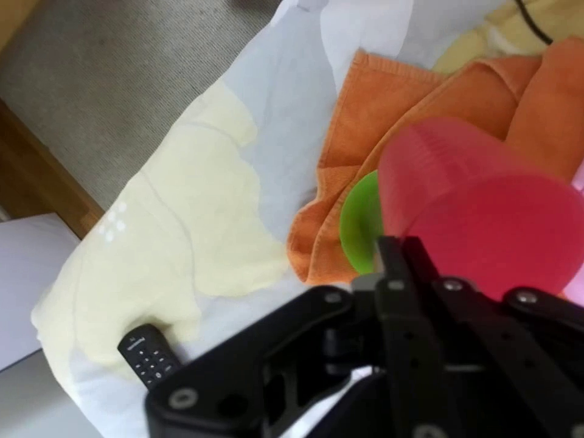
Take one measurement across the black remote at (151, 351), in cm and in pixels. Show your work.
Real size: about 5.0 cm
Endpoints: (130, 366), (167, 341)
Size in pixels = sqrt((167 - 130)^2 + (366 - 341)^2) = 45 px
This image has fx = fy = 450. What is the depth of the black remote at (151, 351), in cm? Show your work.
Distance from the camera = focal length * real size / size in pixels = 450 * 5.0 / 45 = 50.0 cm
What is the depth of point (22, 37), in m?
1.272
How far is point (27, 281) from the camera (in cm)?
106.7
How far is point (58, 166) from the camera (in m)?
1.305
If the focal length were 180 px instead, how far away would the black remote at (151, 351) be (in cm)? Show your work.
Distance from the camera = focal length * real size / size in pixels = 180 * 5.0 / 45 = 20.0 cm
